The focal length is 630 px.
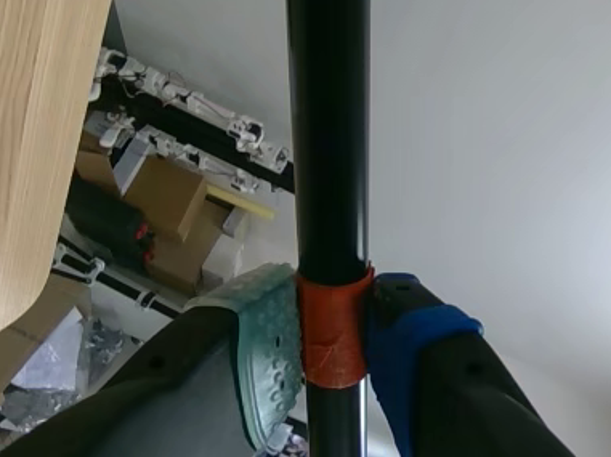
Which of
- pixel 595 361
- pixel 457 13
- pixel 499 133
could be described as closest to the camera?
pixel 457 13

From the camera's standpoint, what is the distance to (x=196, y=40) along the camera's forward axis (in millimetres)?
1707

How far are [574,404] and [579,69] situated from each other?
165.8cm

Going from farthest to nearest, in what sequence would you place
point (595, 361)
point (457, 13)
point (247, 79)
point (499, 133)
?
point (595, 361) > point (247, 79) > point (499, 133) > point (457, 13)

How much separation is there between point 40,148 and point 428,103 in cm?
113.9

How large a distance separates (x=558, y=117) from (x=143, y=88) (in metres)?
1.05

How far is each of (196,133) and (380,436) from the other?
132.8 centimetres

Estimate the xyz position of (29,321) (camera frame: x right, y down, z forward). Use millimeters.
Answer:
(-773, 267, 1871)

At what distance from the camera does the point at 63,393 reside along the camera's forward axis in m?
2.06

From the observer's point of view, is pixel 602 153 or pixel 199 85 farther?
pixel 199 85

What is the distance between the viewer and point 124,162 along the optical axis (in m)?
2.17

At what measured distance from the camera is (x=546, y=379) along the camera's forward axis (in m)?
2.42

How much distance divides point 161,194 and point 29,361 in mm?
656

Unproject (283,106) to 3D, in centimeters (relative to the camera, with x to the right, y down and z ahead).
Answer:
(-5.6, -33.0, 176.5)

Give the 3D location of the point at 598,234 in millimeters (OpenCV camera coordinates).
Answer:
(776, 14, 1581)

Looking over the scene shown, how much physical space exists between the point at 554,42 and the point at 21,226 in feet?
3.42

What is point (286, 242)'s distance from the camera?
8.030 ft

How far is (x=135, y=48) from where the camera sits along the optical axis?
1860mm

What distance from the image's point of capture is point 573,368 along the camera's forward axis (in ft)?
7.40

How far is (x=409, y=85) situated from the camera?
1.47 meters

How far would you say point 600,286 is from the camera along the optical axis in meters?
1.76

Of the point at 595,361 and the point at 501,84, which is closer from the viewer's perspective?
the point at 501,84

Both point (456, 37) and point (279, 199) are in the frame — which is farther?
point (279, 199)
